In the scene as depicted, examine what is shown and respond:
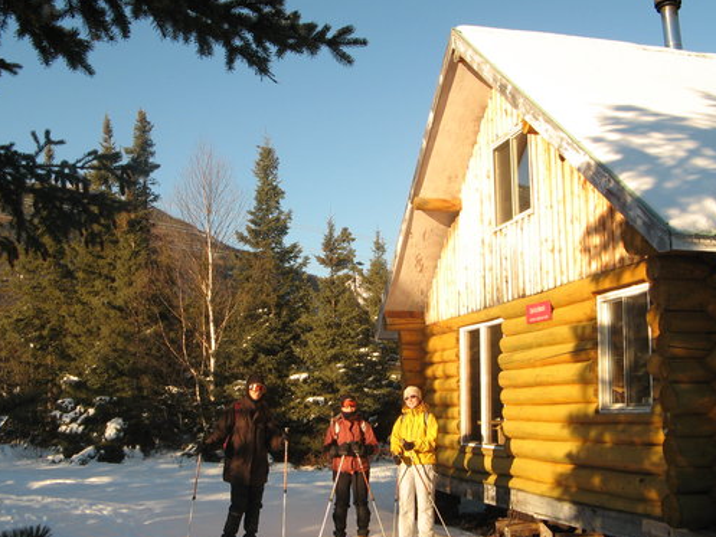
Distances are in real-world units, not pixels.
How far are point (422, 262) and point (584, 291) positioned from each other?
4880mm

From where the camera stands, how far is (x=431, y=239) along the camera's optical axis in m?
12.9

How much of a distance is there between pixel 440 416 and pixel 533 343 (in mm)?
3632

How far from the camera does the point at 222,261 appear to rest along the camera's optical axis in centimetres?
2947

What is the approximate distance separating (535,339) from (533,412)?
0.94 meters

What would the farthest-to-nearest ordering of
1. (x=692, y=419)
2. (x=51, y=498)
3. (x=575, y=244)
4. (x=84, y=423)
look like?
(x=84, y=423), (x=51, y=498), (x=575, y=244), (x=692, y=419)

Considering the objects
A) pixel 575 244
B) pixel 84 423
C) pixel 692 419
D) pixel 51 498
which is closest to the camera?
pixel 692 419

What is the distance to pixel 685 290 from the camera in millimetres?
6934

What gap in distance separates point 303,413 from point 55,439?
8.88m

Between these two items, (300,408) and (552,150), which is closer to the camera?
(552,150)

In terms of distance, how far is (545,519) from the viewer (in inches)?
354

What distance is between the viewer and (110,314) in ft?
96.6

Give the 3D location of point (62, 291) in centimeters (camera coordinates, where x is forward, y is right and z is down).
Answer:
(3306, -1304, 102)

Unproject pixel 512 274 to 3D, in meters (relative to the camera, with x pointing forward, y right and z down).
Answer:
(10.40, 2.13, 0.08)

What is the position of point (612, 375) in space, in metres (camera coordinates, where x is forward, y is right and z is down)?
(8.12, 2.75, 1.15)

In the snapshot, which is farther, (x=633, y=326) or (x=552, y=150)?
(x=552, y=150)

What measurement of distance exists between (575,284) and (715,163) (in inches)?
80.9

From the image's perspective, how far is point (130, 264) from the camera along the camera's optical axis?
30.4 meters

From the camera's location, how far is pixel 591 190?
333 inches

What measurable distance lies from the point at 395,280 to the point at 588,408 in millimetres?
5451

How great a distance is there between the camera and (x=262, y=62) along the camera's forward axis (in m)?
5.80

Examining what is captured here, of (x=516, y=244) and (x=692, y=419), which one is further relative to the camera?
(x=516, y=244)

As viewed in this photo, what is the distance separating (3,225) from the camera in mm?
7739
